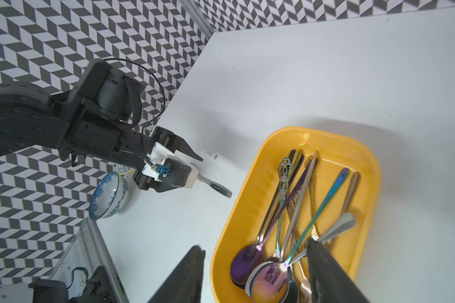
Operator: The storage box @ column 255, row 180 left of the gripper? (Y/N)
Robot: N
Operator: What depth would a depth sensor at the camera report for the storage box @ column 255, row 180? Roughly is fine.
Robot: 12 in
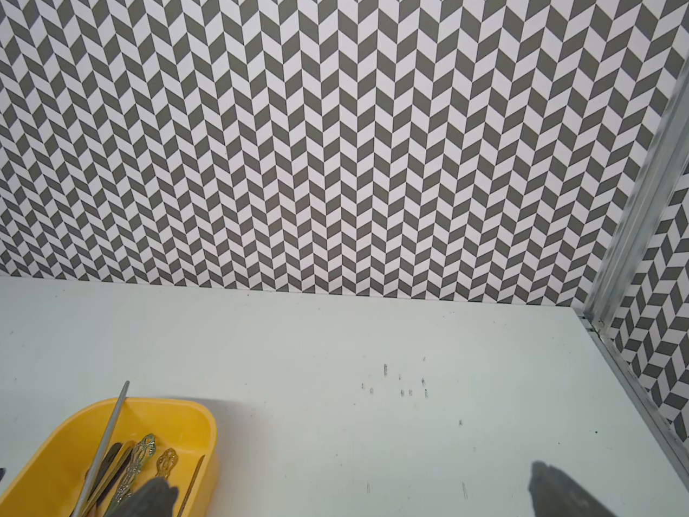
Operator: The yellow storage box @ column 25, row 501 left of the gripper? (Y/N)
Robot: Y
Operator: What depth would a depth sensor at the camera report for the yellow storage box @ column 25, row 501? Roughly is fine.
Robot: 13 in
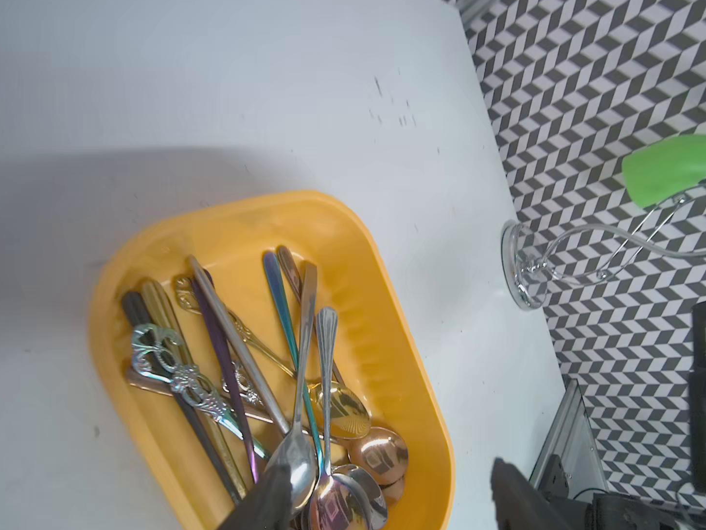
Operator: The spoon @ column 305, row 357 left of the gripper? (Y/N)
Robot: Y
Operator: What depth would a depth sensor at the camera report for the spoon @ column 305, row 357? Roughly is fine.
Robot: 10 in
